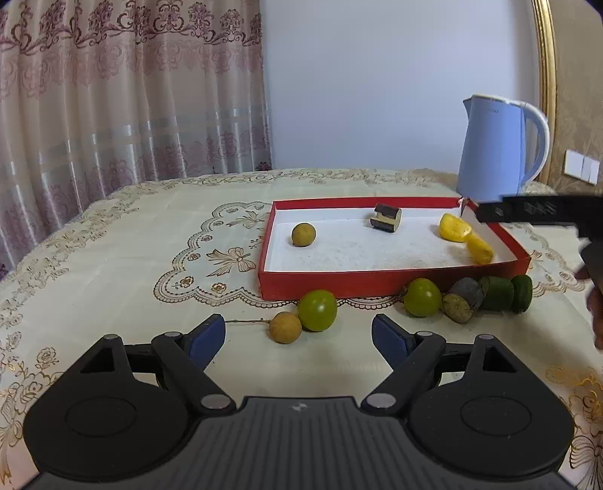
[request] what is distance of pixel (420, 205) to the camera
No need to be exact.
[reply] The camera is separated from pixel (420, 205) by 0.42 m.
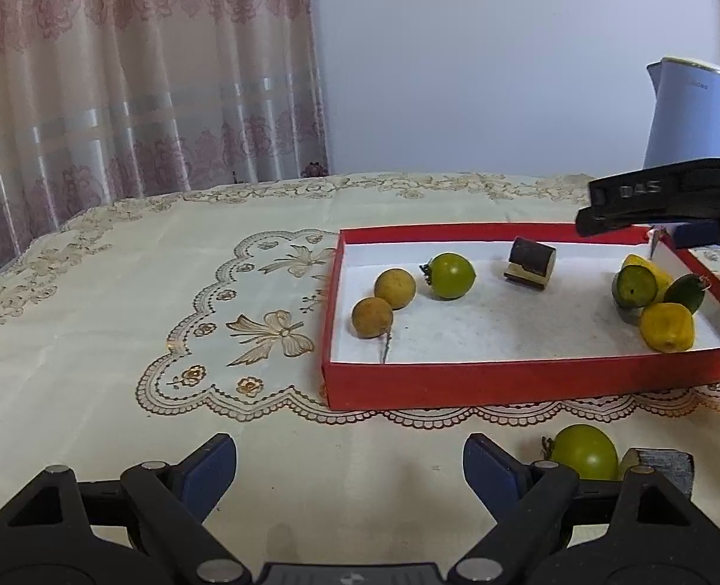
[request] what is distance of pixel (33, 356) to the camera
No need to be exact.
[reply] The camera is separated from pixel (33, 356) by 0.30 m.
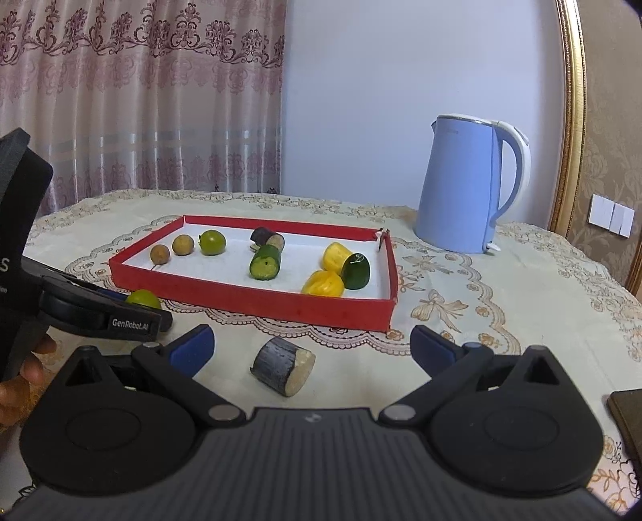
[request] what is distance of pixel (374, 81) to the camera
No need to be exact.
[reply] The camera is separated from pixel (374, 81) by 1.12 m.
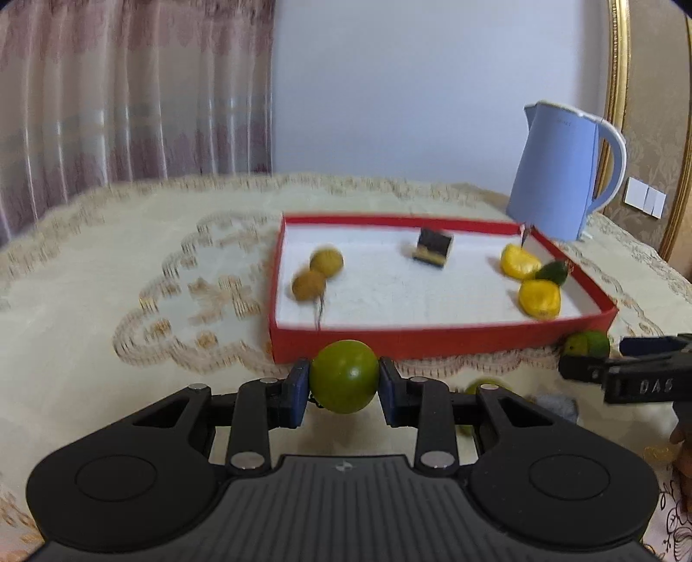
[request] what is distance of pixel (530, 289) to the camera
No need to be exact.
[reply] The camera is separated from pixel (530, 289) by 0.27 m.
